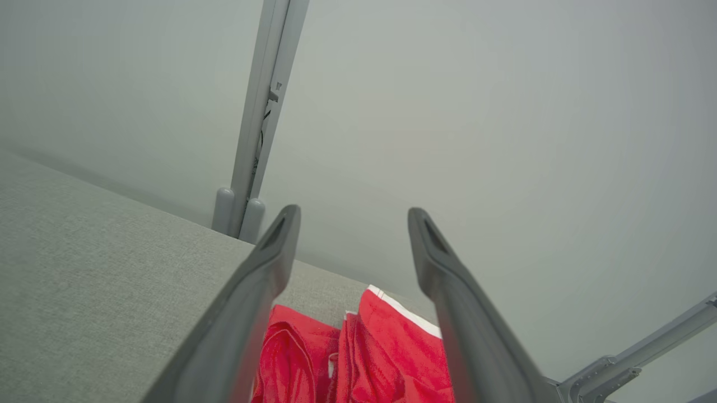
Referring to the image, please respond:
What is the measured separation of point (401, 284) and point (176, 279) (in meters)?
0.536

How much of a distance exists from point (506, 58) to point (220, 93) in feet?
1.618

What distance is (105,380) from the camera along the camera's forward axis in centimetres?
18.4

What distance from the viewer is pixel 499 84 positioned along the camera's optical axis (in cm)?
44.7

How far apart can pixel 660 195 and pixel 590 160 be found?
0.579 ft

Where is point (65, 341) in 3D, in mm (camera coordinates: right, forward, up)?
(-217, 191, -107)

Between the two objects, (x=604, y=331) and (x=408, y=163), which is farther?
(x=604, y=331)

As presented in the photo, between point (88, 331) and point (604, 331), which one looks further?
point (604, 331)

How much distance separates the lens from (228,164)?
0.575 meters

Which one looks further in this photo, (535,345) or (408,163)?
(535,345)

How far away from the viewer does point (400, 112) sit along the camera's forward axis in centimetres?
48.6

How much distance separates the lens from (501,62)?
1.413 feet

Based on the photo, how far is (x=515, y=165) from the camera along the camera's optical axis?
20.11 inches

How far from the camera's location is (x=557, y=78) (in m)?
0.431

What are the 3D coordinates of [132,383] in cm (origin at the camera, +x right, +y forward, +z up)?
(-16.3, 18.9, -13.5)

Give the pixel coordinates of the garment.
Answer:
[386,347]

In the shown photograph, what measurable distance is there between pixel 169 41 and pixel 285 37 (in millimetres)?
208

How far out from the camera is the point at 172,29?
0.452 m
